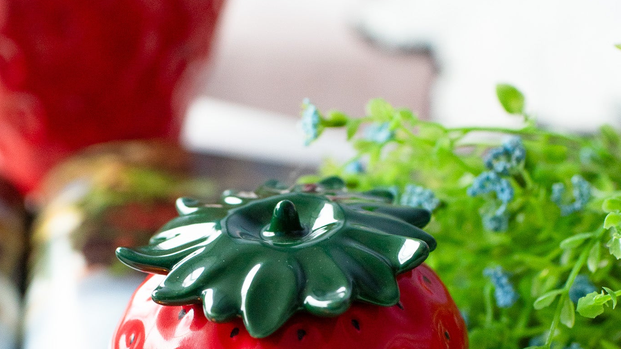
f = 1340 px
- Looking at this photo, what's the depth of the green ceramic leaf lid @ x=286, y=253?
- It's 16.7 inches away.
